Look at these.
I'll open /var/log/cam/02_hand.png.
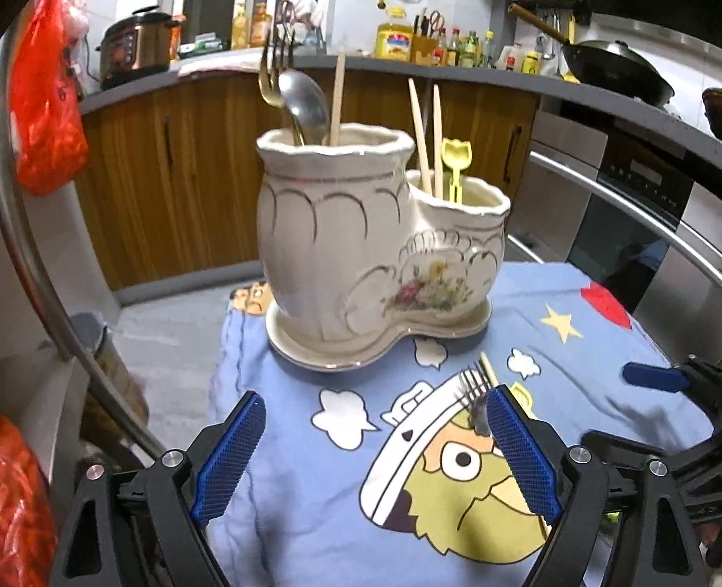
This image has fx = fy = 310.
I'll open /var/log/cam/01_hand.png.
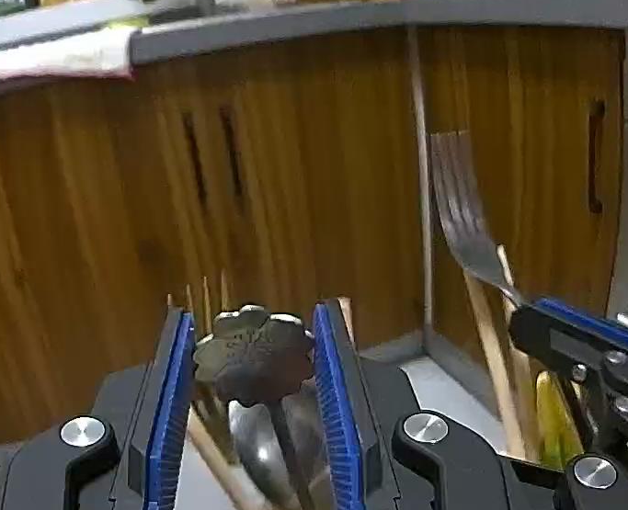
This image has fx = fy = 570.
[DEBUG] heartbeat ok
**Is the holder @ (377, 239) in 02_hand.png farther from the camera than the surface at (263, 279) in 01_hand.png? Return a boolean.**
false

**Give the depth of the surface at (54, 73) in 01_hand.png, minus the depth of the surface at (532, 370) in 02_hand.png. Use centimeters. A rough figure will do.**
52 centimetres

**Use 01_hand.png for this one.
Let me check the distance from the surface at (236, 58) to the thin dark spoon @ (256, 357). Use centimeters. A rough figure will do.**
83 centimetres

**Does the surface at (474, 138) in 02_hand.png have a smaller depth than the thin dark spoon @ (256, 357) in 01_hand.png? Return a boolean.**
false

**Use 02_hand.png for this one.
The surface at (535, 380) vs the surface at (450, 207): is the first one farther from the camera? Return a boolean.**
true

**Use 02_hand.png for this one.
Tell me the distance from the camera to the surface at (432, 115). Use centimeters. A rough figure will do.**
93 centimetres

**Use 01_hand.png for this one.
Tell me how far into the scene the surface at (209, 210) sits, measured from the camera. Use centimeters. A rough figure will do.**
96 centimetres

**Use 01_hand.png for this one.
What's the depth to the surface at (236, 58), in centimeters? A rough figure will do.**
88 centimetres

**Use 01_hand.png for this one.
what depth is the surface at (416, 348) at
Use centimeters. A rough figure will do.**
128 centimetres

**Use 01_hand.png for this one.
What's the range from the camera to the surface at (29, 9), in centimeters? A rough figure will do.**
118 centimetres

